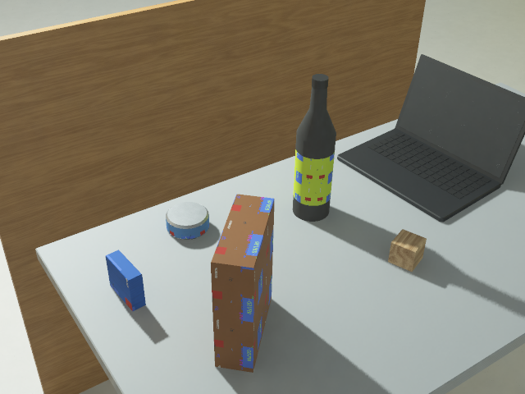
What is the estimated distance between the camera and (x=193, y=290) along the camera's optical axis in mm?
1185

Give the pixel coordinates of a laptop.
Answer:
(445, 141)

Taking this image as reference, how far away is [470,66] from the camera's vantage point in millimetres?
3991

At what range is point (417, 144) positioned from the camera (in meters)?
1.58

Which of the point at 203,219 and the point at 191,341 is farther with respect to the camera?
the point at 203,219

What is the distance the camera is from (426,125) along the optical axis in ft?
5.16

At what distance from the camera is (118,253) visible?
1.15 metres

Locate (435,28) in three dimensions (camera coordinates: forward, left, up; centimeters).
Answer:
(446.6, -115.7, 112.9)

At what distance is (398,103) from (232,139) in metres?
0.65

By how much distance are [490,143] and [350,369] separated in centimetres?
67.1

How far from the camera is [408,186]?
1.44 meters

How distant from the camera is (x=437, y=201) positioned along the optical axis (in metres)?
1.39

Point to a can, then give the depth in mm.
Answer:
[187, 220], 1292 mm

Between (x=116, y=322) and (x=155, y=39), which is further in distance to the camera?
(x=155, y=39)

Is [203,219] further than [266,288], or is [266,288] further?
[203,219]

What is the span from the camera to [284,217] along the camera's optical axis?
1360 millimetres

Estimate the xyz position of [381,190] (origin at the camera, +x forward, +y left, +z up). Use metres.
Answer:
(1.445, -0.259, 0.015)

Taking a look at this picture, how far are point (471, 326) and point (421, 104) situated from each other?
0.63m

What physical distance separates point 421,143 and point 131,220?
705mm
